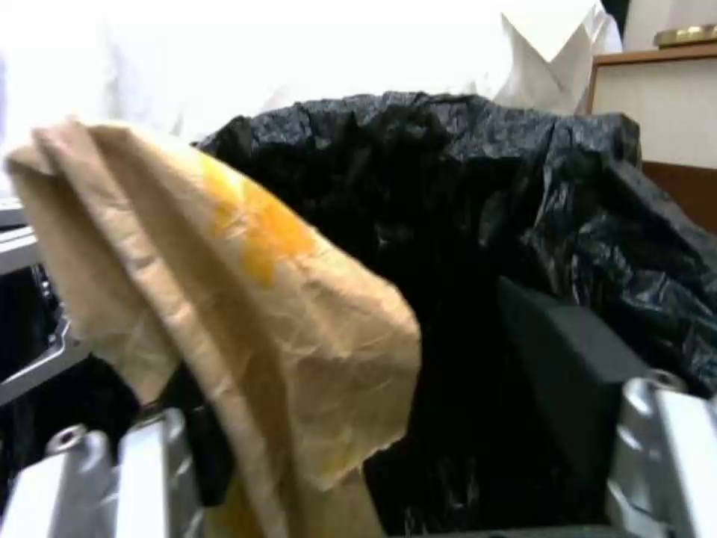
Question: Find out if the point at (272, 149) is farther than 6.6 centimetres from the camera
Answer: Yes

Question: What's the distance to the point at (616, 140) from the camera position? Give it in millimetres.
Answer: 111 millimetres

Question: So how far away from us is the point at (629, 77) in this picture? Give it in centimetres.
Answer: 76.7 centimetres

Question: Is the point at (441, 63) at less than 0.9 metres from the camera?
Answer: Yes

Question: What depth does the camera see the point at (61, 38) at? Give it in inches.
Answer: 14.4 inches

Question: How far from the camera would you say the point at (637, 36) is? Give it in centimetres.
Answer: 101.3 centimetres

